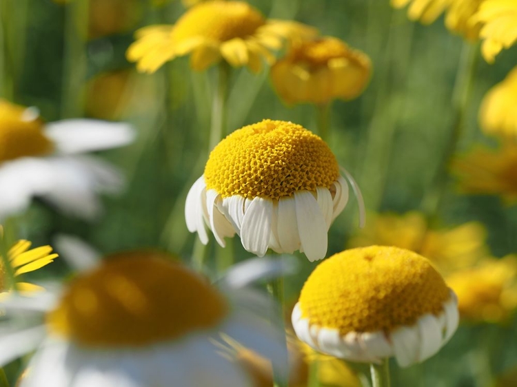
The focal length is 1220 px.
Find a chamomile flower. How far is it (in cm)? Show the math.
Pixel: (269, 190)
Endpoints: (187, 197), (346, 184)
Span in the image = √((346 - 187)² + (197 - 184)²) = 160 px
True span ≈ 1.7 cm
Distance = focal length · true span / span in the image = 1220 · 1.7 / 160 = 13.0 cm
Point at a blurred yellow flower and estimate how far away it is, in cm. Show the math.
Pixel: (427, 239)
Endpoints: (362, 229), (486, 250)
Span in the image = √((486 - 362)² + (250 - 229)²) = 126 px
True span ≈ 2.7 cm
Distance = focal length · true span / span in the image = 1220 · 2.7 / 126 = 26.1 cm
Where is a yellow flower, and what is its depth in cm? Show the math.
Pixel: (376, 306)
Endpoints: (296, 305), (456, 309)
Span in the image = √((456 - 296)² + (309 - 305)²) = 160 px
True span ≈ 1.6 cm
Distance = focal length · true span / span in the image = 1220 · 1.6 / 160 = 12.2 cm
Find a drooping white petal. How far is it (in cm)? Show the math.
Pixel: (88, 135)
Endpoints: (46, 135), (134, 135)
Span in the image = 134 - 46 = 88 px
True span ≈ 1.1 cm
Distance = focal length · true span / span in the image = 1220 · 1.1 / 88 = 15.2 cm
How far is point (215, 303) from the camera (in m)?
0.118
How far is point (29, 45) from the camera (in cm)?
33.5
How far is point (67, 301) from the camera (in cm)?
11.4
